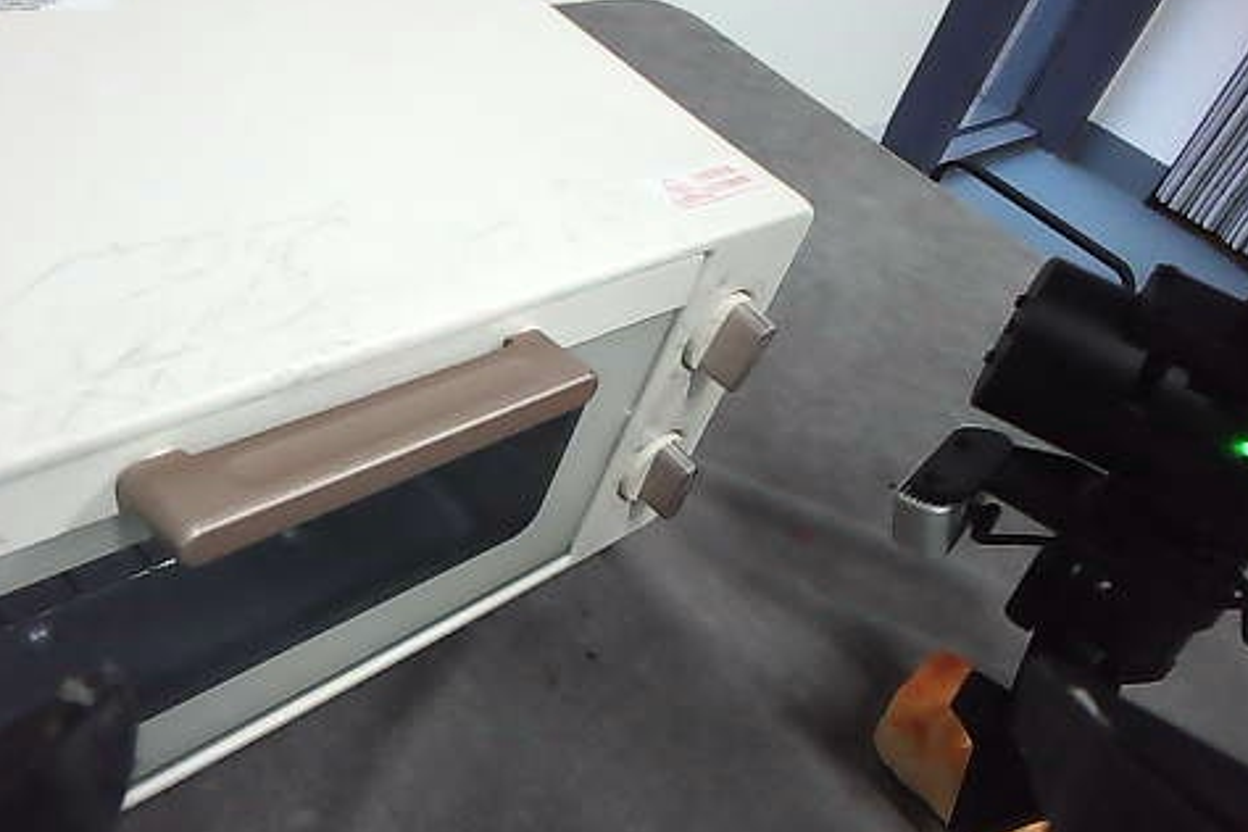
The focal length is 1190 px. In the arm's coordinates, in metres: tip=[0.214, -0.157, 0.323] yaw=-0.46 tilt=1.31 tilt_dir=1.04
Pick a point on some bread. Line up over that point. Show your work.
Bread: pixel (930, 730)
Where the gripper would land: below the image
Error right in the image ≈ 0.217 m
Error up in the image ≈ 0.246 m
Image right, in the arm's axes = (cos(yaw), sin(yaw)) = (cos(-0.46), sin(-0.46)) = (0.896, -0.444)
Image up, in the arm's axes = (-sin(yaw), cos(yaw)) = (0.444, 0.896)
Move = error right * image right + error up * image up = 0.217 * (0.896, -0.444) + 0.246 * (0.444, 0.896) = (0.304, 0.124) m
Goal = tip + move = (0.214, -0.157) + (0.304, 0.124) = (0.518, -0.033) m
Distance to move = sqrt(0.304^2 + 0.124^2) = 0.328 m
Lined up before the move (within 0.02 m)? 0.328 >= 0.02, so no
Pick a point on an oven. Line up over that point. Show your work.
Oven: pixel (196, 227)
Where the gripper would land: below the image
Error right in the image ≈ -0.088 m
Error up in the image ≈ 0.209 m
Image right, in the arm's axes = (cos(yaw), sin(yaw)) = (cos(-0.46), sin(-0.46)) = (0.896, -0.444)
Image up, in the arm's axes = (-sin(yaw), cos(yaw)) = (0.444, 0.896)
Move = error right * image right + error up * image up = -0.088 * (0.896, -0.444) + 0.209 * (0.444, 0.896) = (0.014, 0.226) m
Goal = tip + move = (0.214, -0.157) + (0.014, 0.226) = (0.228, 0.069) m
Distance to move = sqrt(0.014^2 + 0.226^2) = 0.226 m
Lined up before the move (within 0.02 m)? 0.226 >= 0.02, so no
